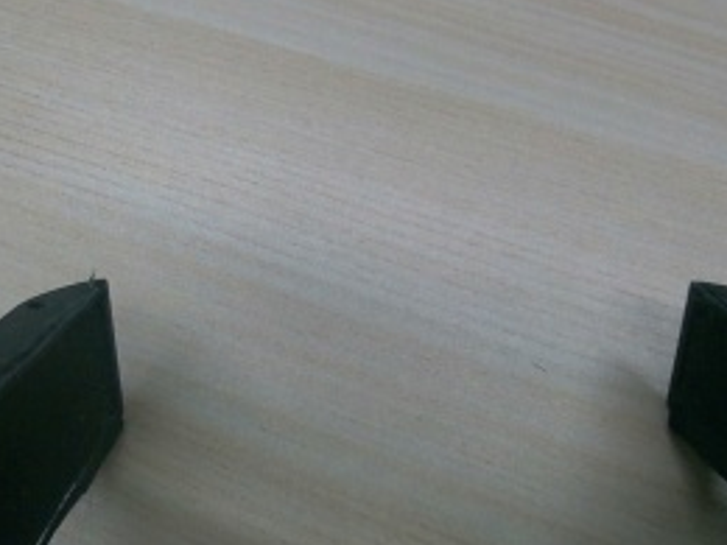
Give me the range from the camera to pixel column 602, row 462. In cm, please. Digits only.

11.0

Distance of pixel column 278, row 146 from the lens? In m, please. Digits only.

0.133

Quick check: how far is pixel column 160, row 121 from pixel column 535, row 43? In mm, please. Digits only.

92

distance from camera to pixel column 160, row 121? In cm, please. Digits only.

13.2

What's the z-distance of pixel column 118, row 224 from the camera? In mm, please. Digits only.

123

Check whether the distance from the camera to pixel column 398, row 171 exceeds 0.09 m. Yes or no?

Yes.

